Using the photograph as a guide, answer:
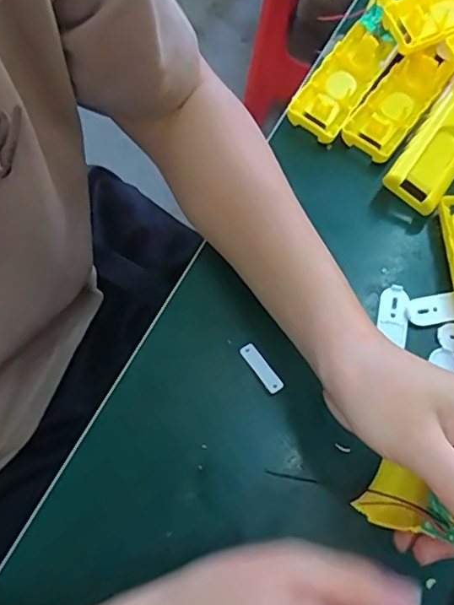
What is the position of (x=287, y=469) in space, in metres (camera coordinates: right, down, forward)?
(0.038, 0.104, 0.345)

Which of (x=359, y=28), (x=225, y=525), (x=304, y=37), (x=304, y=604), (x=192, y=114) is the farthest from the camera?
(x=304, y=37)

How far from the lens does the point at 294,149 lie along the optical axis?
0.435 meters

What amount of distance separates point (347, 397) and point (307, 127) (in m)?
0.240

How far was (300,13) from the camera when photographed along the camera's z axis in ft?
4.660

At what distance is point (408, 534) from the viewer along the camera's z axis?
0.864ft

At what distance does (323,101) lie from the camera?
0.421 m

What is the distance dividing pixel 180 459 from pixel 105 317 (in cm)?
16.6

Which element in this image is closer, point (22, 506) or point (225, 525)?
point (225, 525)

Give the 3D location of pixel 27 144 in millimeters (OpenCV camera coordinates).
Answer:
(-104, -83, 300)

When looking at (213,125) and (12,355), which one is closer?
(213,125)

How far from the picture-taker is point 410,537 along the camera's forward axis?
262 millimetres

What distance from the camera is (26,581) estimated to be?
0.318 metres

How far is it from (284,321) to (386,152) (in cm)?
17.9

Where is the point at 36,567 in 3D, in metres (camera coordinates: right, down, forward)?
(-0.107, 0.150, 0.322)

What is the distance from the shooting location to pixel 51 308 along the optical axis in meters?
0.391

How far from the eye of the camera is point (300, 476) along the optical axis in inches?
13.48

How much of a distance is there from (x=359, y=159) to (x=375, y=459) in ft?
0.737

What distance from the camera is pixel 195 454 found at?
1.158 feet

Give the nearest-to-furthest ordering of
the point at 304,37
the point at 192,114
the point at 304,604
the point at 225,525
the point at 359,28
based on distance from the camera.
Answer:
1. the point at 304,604
2. the point at 225,525
3. the point at 192,114
4. the point at 359,28
5. the point at 304,37

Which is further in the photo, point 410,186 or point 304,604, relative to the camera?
point 410,186

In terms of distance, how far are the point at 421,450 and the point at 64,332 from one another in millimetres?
297

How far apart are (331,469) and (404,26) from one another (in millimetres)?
335
